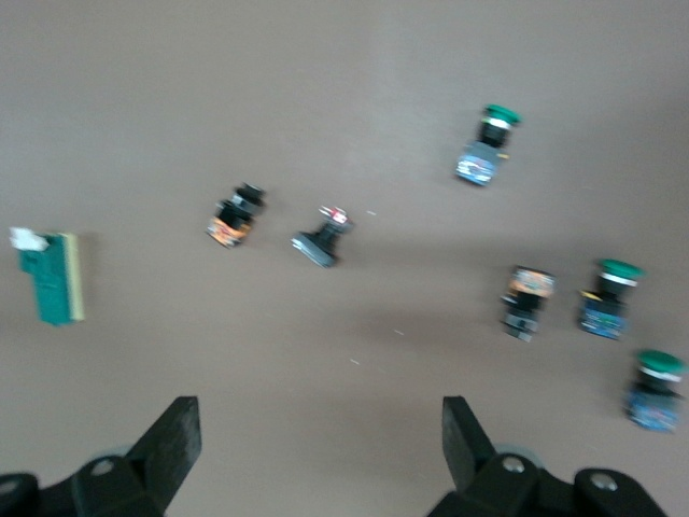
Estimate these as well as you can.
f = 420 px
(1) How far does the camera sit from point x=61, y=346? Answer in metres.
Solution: 0.598 m
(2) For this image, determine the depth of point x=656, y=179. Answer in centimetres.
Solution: 41.6 cm
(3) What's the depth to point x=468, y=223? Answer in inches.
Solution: 18.1 in
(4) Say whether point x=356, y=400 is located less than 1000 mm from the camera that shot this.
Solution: yes
